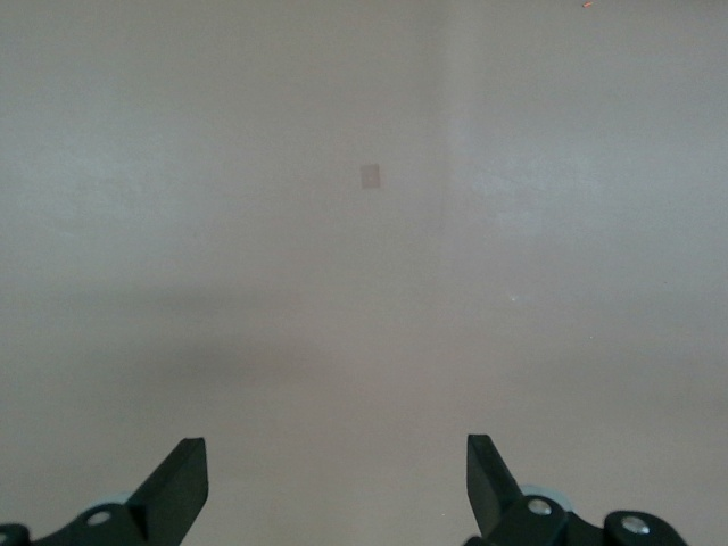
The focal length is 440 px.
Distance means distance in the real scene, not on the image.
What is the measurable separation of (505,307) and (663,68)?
1.174 ft

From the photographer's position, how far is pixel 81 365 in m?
0.578

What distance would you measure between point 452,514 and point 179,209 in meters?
0.555

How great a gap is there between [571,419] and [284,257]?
44.6 cm

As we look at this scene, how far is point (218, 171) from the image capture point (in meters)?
0.553

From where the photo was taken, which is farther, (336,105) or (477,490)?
(336,105)

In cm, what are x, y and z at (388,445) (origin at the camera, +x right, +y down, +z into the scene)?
(2.9, 22.9, 60.2)

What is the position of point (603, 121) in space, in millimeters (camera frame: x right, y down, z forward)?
(299, -199, 555)

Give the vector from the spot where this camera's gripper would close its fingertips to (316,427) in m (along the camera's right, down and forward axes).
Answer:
(-0.058, 0.140, 0.433)

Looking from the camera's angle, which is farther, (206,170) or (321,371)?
(321,371)

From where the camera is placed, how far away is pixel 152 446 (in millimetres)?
594

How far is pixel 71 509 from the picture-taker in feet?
1.973

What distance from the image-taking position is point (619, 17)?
21.26 inches

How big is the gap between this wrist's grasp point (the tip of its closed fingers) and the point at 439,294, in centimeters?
42.9

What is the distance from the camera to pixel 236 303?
574 millimetres

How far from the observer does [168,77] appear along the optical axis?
53.8 centimetres

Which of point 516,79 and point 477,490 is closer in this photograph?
point 477,490

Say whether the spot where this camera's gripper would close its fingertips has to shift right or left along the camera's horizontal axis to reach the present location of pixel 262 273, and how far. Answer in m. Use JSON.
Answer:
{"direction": "left", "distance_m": 0.126}

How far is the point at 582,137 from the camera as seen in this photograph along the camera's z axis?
0.557m

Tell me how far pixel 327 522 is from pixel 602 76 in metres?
0.694

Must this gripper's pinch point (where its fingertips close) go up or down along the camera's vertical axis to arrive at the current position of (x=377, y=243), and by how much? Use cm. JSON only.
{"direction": "up", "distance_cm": 10.6}

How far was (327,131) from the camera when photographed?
1.804 ft

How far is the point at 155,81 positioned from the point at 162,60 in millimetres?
26

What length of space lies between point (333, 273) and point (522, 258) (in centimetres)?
24.7

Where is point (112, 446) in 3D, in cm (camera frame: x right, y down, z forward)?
(-34.7, 22.9, 59.3)
